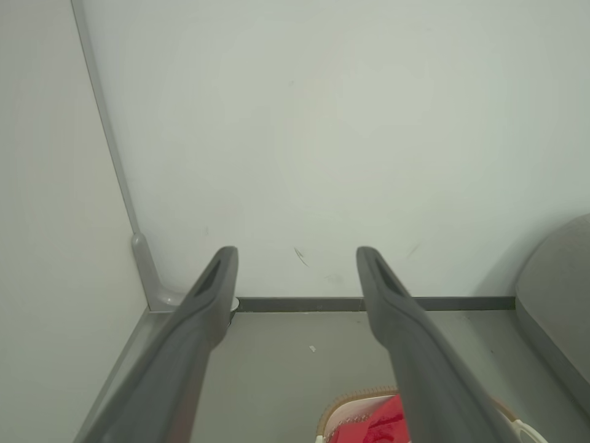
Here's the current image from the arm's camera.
(1) At what distance from the camera does the spot at column 317, row 349 appear in inches? Format: JSON
Solution: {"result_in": 26.4}
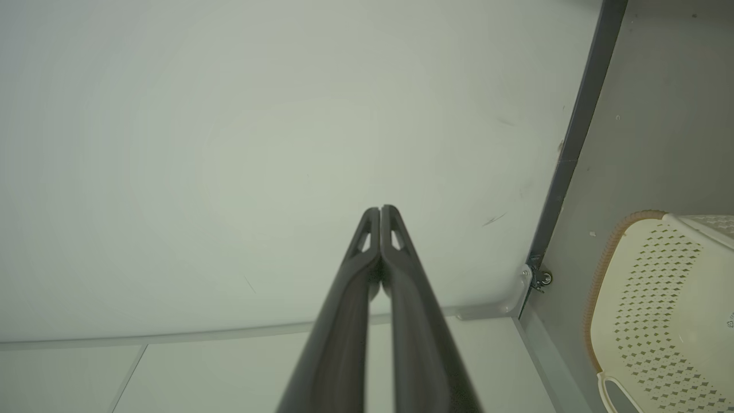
(2) At what distance from the camera does the spot at column 670, row 49 appear in inches? Format: JSON
Solution: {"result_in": 16.0}
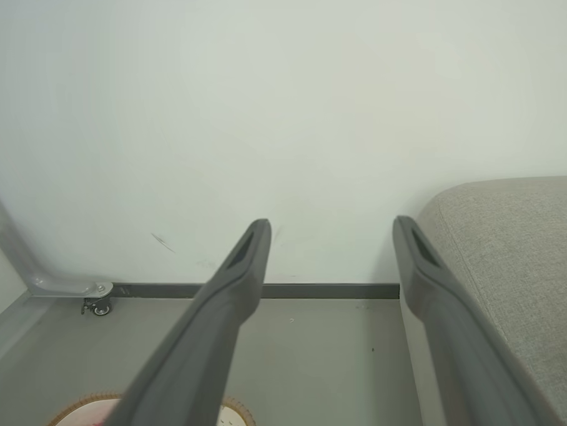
(3) At what distance from the camera does the spot at column 430, row 414 appear in inches? Format: JSON
Solution: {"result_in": 13.5}
